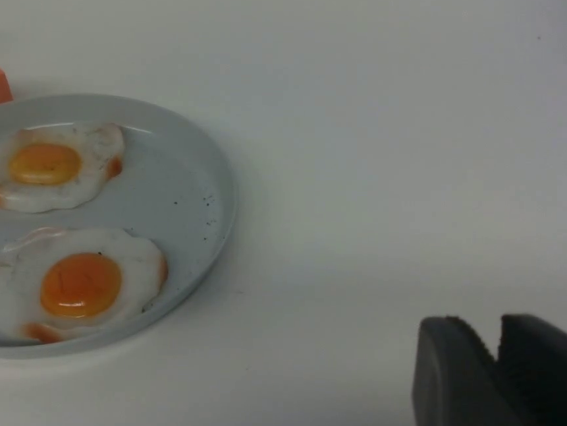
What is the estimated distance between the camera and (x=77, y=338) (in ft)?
0.806

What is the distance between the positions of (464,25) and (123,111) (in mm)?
304

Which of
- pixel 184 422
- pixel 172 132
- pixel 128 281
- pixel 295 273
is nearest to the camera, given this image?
pixel 184 422

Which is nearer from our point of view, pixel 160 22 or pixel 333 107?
pixel 333 107

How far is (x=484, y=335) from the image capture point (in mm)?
285

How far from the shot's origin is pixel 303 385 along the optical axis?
257 millimetres

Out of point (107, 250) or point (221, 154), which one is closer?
point (107, 250)

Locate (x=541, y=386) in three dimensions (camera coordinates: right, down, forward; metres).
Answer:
(0.040, 0.027, 0.096)

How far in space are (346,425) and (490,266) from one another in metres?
0.123

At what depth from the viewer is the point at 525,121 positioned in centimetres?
41.6

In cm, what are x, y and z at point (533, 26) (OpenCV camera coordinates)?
(20.8, -15.6, 52.0)

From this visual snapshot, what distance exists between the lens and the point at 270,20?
505 millimetres

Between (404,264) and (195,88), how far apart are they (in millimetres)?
202

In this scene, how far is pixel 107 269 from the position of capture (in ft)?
0.917

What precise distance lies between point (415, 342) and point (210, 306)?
9.6 cm

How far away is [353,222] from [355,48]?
0.197 meters

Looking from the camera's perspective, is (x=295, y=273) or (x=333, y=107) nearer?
(x=295, y=273)

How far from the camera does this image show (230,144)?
37.5 cm

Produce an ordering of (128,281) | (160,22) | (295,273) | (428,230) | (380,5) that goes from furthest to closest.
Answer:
(380,5), (160,22), (428,230), (295,273), (128,281)

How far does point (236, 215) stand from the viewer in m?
0.327

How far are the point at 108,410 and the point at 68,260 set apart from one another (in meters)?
0.078

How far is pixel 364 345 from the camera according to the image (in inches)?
10.80

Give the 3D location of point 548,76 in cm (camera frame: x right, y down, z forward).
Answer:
(19.6, -10.1, 46.1)
